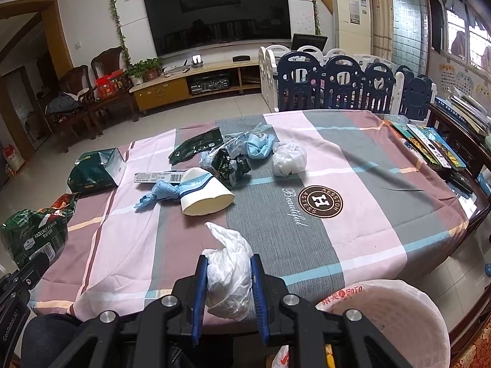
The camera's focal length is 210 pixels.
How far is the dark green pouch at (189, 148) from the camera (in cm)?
51.8
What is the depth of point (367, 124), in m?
0.530
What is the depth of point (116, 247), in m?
0.338
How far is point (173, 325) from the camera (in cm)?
6.6
